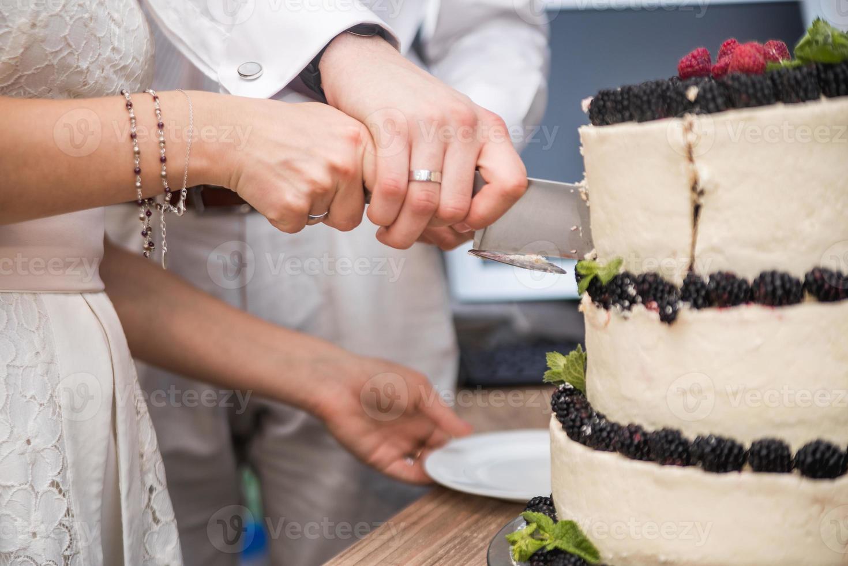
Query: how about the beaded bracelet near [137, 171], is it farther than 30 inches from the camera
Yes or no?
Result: no
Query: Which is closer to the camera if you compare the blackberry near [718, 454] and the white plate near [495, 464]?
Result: the blackberry
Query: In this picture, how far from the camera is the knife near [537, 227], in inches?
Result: 24.2 inches
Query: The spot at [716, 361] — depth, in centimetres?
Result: 51.4 centimetres
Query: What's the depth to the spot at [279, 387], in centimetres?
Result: 82.3 centimetres
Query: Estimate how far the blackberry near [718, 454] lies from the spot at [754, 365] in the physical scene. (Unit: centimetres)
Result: 4.4 centimetres
